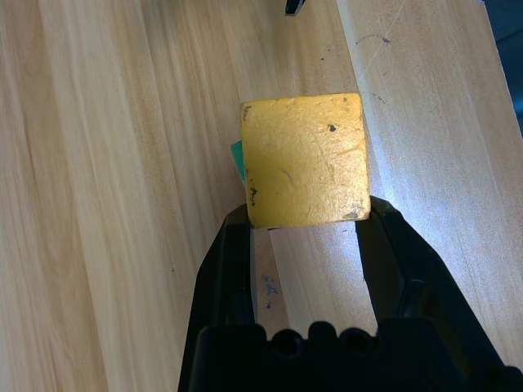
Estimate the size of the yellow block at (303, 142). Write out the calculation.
True span: about 3.8 cm
Opposite edges: (300, 97), (310, 224)
Apparent span = sqrt((310 - 300)^2 + (224 - 97)^2) = 127 px
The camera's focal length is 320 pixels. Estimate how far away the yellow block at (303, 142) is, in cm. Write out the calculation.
Distance = focal length * true span / apparent span = 320 * 3.8 / 127 = 9.6 cm
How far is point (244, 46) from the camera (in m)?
0.229
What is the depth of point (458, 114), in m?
0.211
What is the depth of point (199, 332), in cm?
6.5
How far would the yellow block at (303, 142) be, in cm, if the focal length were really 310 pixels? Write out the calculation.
Distance = focal length * true span / apparent span = 310 * 3.8 / 127 = 9.3 cm
